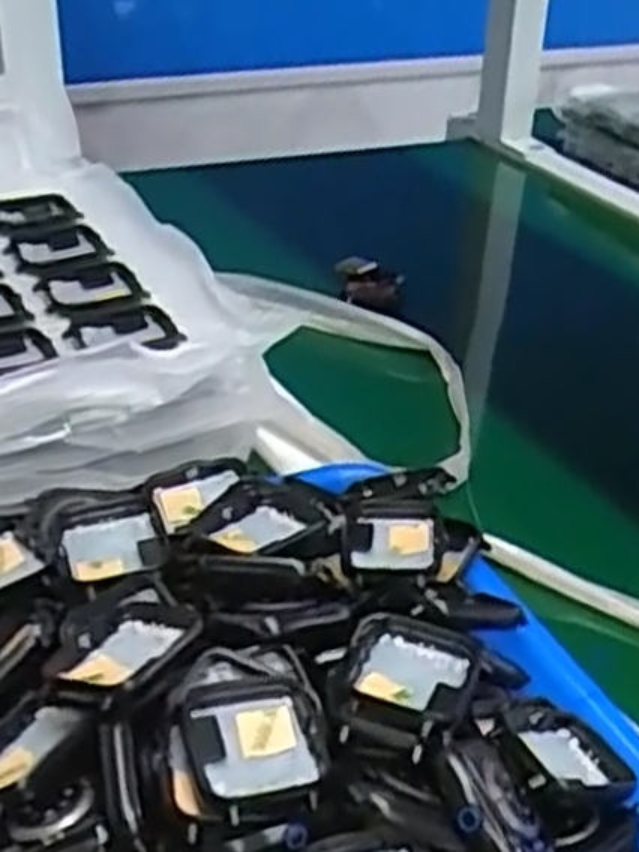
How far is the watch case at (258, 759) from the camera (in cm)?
31.2
